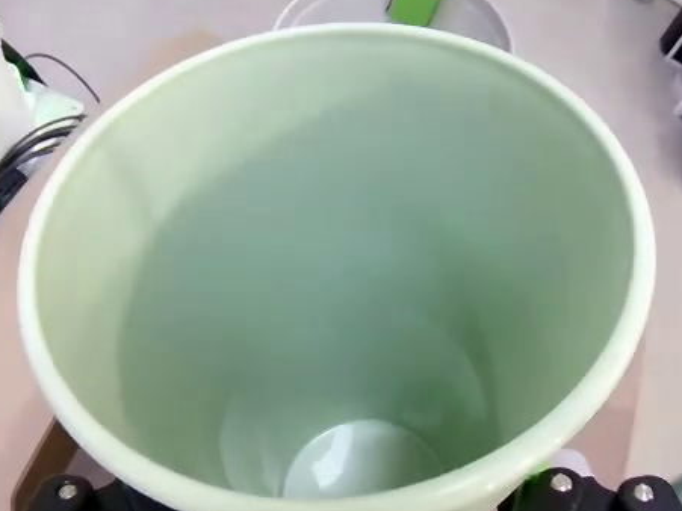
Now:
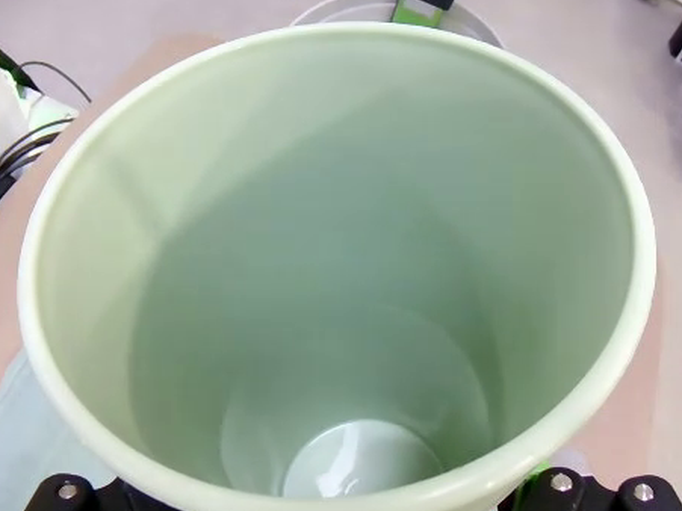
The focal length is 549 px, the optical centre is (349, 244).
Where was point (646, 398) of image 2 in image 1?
[628, 397]
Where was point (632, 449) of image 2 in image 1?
[615, 445]
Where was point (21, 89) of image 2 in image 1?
[26, 81]
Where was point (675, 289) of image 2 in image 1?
[658, 285]
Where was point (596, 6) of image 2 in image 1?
[589, 2]
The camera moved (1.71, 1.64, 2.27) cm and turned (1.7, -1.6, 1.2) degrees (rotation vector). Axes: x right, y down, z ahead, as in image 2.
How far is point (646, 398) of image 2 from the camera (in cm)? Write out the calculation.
Same point in image 1: (628, 397)
Lens distortion: too large to triangulate
Estimated depth ≈ 42.2 cm
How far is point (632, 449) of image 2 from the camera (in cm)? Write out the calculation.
Same point in image 1: (615, 445)
Lens distortion: too large to triangulate
Estimated depth ≈ 39.2 cm
